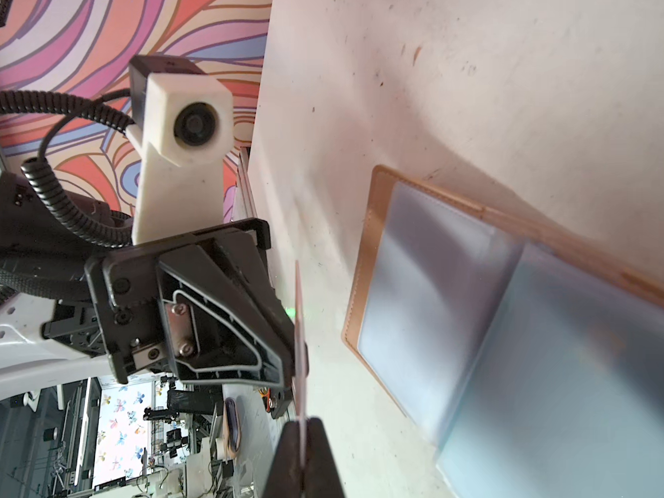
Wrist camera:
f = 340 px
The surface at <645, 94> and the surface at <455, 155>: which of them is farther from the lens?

The surface at <455, 155>

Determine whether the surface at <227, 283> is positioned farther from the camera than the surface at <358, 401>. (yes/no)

No

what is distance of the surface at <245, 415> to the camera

About 582 mm

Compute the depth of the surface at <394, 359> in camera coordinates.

About 175 mm

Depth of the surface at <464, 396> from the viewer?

About 133 mm

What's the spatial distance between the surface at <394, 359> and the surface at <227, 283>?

About 91 mm

